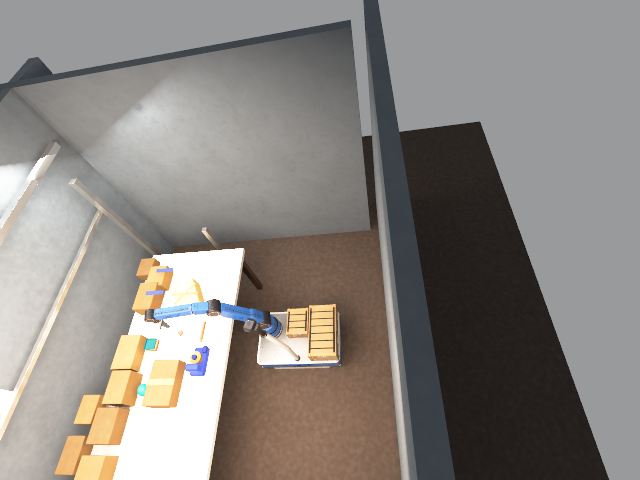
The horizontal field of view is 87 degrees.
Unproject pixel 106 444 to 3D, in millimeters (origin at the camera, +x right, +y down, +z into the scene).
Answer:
(-1639, 1569, 2610)

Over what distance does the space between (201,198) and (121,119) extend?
112.5 cm

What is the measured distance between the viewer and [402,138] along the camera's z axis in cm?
507.4

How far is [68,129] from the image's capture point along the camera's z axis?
3.042m

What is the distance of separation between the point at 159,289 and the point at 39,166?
1.425 metres

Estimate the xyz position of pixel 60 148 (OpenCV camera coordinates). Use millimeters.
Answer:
(-2355, -831, 3087)

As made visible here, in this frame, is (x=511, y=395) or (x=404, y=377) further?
(x=511, y=395)

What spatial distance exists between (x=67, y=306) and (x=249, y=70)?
8.463 feet

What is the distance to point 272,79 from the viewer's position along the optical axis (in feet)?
8.546

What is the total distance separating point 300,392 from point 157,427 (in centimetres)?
130.3

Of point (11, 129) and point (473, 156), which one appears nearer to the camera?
point (11, 129)

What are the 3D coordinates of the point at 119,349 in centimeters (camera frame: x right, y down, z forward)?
(-179.4, 98.0, 304.2)

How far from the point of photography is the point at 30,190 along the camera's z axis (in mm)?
2712

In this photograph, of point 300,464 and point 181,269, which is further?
point 181,269

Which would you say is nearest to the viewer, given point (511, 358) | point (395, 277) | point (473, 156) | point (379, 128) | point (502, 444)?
point (395, 277)

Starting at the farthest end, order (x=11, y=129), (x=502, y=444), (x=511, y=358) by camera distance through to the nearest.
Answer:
(x=511, y=358), (x=502, y=444), (x=11, y=129)

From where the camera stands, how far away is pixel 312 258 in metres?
4.236

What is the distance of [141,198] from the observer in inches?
151.50

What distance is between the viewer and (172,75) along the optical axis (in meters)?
2.591

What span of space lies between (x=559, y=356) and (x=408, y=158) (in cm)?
296.2

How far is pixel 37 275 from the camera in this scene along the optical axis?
9.132 ft

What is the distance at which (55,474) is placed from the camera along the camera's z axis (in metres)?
2.577

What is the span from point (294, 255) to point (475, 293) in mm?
2130
